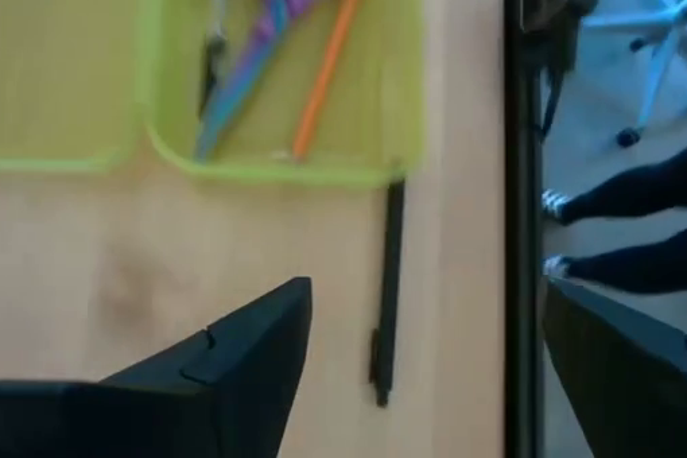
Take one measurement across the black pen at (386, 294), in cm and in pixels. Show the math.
Actual size ~ 13.0 cm
Opposite edges: (378, 406), (394, 184)
Size in the image = sqrt((394 - 378)**2 + (406 - 184)**2) = 223 px
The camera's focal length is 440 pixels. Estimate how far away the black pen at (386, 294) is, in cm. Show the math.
Distance = focal length * actual size / size in the image = 440 * 13.0 / 223 = 25.7 cm
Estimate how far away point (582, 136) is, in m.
1.375
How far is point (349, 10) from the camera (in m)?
0.272
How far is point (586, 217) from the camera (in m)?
1.211
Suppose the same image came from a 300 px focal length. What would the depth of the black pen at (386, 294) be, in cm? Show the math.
Distance = focal length * actual size / size in the image = 300 * 13.0 / 223 = 17.5 cm
